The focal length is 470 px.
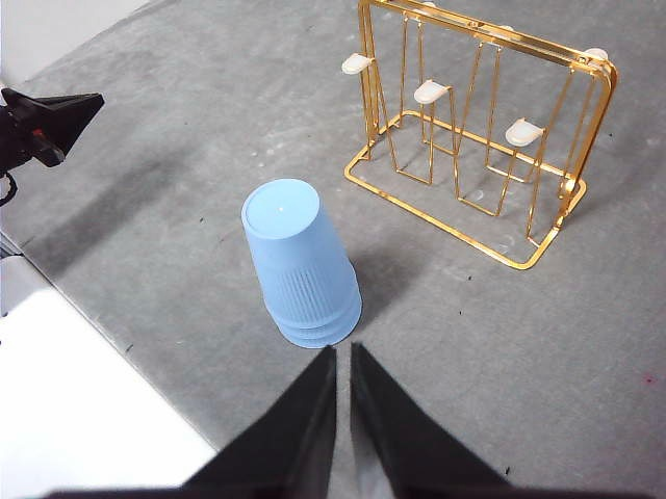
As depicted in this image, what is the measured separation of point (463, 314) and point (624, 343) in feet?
0.419

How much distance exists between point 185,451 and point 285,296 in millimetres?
156

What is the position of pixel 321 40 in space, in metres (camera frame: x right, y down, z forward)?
(-0.030, -0.311, 0.702)

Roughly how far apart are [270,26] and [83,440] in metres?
0.626

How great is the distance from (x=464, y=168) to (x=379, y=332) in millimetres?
214

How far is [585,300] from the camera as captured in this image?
0.409 metres

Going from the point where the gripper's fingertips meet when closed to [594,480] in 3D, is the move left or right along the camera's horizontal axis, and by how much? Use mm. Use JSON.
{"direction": "right", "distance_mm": 178}

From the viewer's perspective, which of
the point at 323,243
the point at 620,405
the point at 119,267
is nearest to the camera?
the point at 323,243

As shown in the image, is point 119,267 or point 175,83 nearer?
point 119,267

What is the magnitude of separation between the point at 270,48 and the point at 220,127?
175 millimetres

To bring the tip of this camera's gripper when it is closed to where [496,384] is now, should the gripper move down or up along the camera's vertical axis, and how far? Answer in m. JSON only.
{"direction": "down", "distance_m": 0.081}

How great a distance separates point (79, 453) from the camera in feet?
1.309

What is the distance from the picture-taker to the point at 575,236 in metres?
0.446

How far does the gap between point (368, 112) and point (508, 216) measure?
18.5cm

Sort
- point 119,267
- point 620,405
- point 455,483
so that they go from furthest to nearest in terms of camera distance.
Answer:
1. point 119,267
2. point 620,405
3. point 455,483

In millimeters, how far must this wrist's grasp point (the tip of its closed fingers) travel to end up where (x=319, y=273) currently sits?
224

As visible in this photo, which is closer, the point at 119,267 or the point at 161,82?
the point at 119,267

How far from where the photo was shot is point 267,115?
2.032 feet

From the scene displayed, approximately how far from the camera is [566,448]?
34.7cm

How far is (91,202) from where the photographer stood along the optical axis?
0.576 m

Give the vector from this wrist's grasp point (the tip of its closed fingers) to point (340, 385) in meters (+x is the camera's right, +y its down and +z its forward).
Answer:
(-0.001, 0.087, 0.275)

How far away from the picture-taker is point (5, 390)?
0.444m

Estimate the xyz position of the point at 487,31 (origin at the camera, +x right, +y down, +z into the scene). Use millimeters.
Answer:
(113, -168, 366)

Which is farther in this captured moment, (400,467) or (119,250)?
(119,250)

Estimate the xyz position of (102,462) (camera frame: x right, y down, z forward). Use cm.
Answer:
(-19.9, 17.9, 39.2)

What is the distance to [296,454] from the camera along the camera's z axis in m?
0.074

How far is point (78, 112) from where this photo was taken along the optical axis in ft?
1.578
